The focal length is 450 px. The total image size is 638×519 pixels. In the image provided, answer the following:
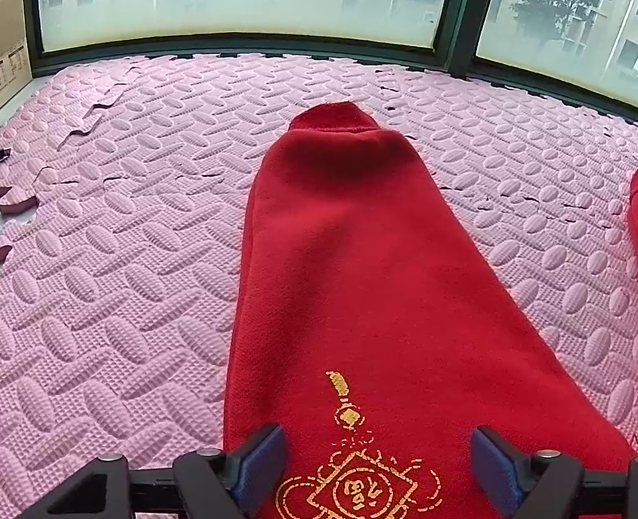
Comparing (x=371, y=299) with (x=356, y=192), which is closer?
(x=371, y=299)

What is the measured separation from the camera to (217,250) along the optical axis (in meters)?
0.249

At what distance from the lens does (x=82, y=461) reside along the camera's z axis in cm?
15.2

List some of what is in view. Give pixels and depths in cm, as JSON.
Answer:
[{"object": "pink foam mat", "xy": [103, 322], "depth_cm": 20.7}, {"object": "gold embroidered emblem", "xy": [358, 494], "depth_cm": 14.3}]

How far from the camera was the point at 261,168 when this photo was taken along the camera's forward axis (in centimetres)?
27.1

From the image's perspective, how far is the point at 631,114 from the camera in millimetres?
566

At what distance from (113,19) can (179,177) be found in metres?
0.403

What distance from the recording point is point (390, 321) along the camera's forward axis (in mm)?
206

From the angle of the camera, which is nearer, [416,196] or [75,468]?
[75,468]

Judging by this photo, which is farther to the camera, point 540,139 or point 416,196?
point 540,139

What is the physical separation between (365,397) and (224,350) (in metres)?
0.068

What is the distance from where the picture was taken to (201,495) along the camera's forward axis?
78 millimetres

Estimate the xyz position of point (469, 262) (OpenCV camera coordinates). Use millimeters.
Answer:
(82, 1, 236)

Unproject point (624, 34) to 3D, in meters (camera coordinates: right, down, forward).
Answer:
(0.439, -0.367, 0.506)

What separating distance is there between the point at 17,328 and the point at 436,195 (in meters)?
0.257

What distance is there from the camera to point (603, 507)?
0.248 feet

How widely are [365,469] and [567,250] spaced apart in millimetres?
217

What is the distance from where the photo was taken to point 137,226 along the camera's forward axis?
0.859 ft
